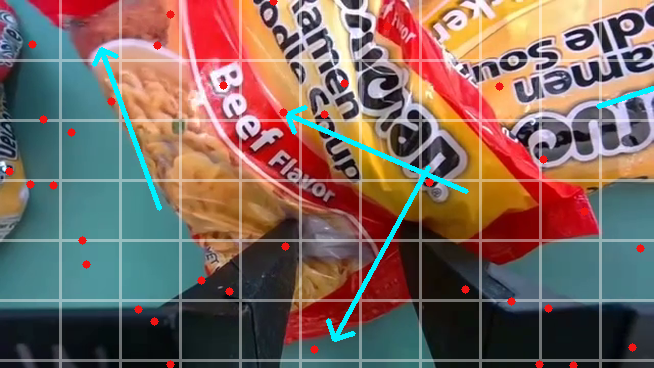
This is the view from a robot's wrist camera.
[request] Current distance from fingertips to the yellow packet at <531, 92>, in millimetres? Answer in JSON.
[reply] {"result_mm": 67}
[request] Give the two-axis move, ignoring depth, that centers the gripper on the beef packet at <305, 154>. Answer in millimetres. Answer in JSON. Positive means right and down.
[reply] {"right_mm": -17, "down_mm": -31}
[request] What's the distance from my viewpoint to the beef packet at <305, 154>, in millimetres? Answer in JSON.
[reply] {"result_mm": 93}
